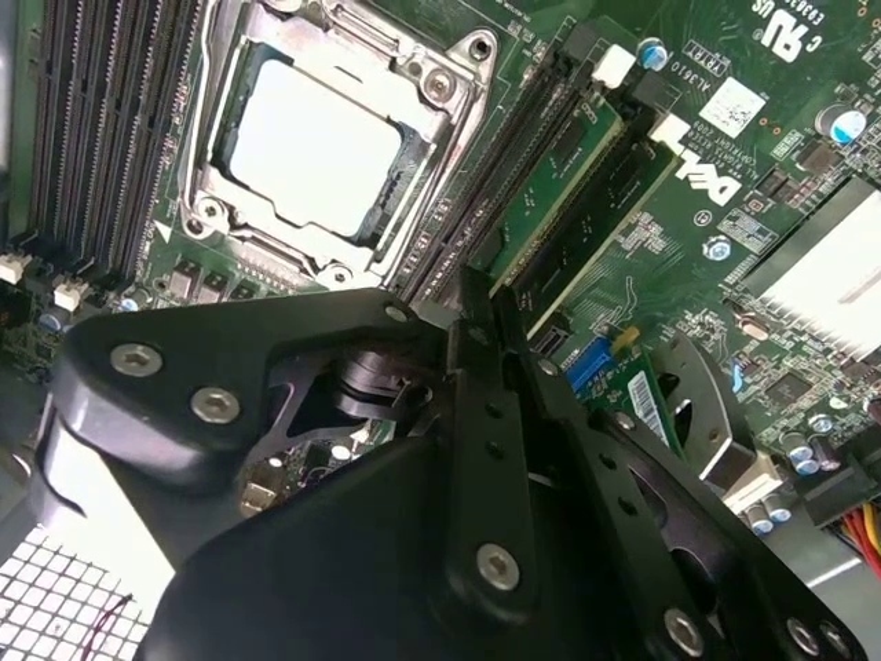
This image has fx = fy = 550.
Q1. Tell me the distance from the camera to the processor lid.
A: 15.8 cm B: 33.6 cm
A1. A

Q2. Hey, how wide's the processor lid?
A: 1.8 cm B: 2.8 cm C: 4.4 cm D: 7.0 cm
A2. C

